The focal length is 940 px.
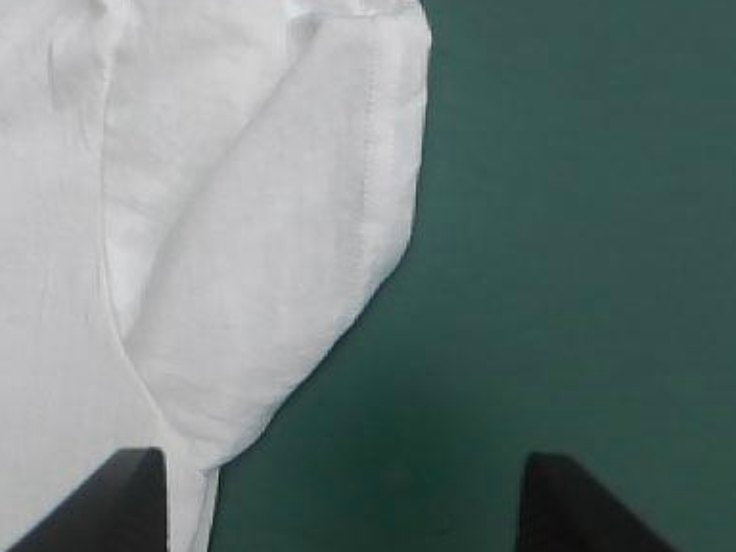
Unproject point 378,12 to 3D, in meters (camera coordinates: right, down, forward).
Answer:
(0.003, -0.087, 0.314)

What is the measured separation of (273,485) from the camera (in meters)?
0.304

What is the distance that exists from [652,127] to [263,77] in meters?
0.127

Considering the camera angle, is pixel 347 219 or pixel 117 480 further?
pixel 347 219

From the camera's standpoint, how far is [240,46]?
29.9 centimetres

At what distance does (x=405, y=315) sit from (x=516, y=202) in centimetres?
5.2

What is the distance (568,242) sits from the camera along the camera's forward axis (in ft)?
1.018

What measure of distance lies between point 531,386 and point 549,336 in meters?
0.017

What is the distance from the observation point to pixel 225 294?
29.6cm

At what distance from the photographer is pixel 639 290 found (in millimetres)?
308

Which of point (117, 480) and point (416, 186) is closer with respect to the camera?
point (117, 480)

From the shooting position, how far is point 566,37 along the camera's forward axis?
317 mm

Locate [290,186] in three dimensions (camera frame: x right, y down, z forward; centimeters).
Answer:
(-2.4, -2.8, 29.4)

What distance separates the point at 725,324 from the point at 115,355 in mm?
194

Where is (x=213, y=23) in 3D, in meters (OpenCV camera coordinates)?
(-0.049, -0.080, 0.299)

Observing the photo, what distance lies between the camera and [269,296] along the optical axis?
294 millimetres

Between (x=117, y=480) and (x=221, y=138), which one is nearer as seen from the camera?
(x=117, y=480)

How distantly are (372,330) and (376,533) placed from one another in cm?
6.4

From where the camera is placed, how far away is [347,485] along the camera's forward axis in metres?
0.304

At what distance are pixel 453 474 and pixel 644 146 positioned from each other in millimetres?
123

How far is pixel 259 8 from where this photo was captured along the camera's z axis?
0.299 meters
